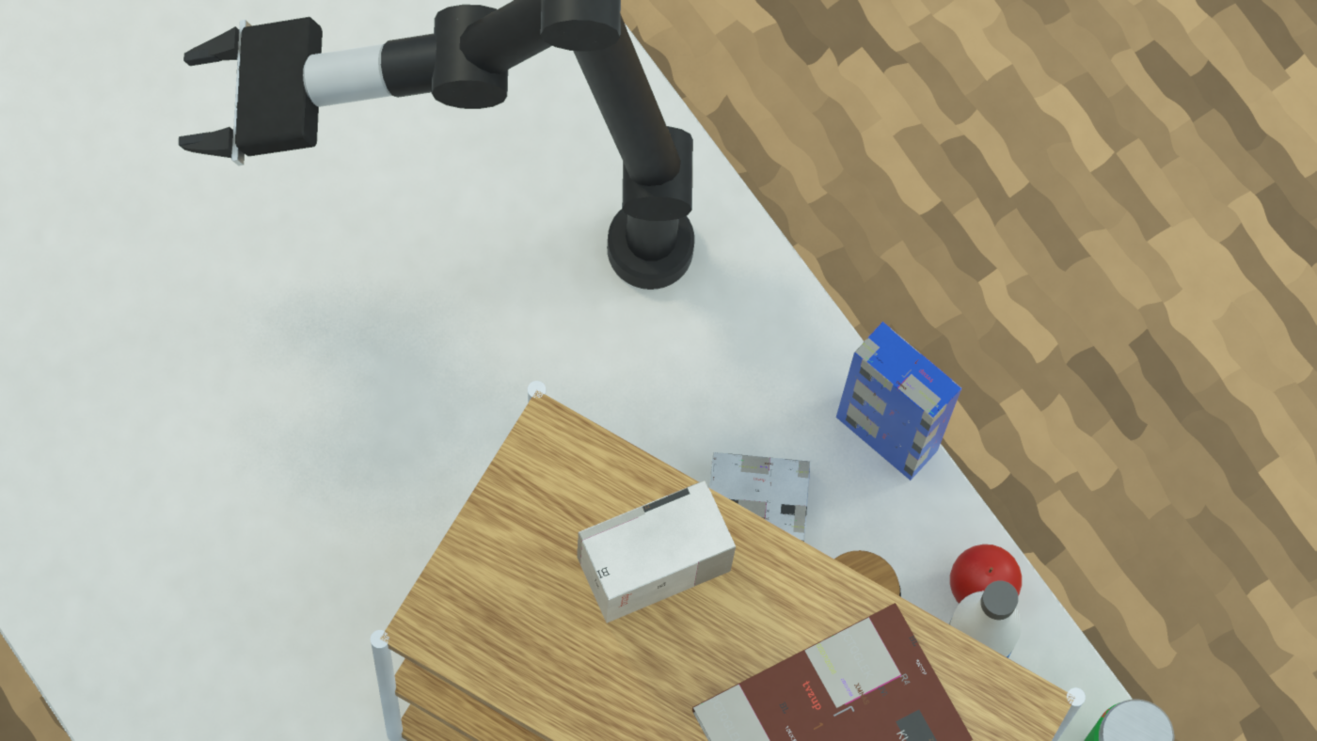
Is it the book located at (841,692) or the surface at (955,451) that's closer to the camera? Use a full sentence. Looking at the book located at (841,692) and the surface at (955,451), the camera sits closer to the book located at (841,692).
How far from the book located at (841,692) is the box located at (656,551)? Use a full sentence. The straight-line distance between the box located at (656,551) and the book located at (841,692) is 0.19 m.
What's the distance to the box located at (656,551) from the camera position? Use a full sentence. In this image, the depth of the box located at (656,551) is roughly 2.78 m.
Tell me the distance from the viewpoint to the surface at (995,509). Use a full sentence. In this image, the depth of the surface at (995,509) is roughly 3.91 m.
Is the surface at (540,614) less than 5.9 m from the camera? yes
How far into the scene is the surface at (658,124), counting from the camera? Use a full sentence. The surface at (658,124) appears at a camera distance of 2.99 m.
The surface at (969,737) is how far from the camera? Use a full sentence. The distance from the camera to the surface at (969,737) is 2.80 m.
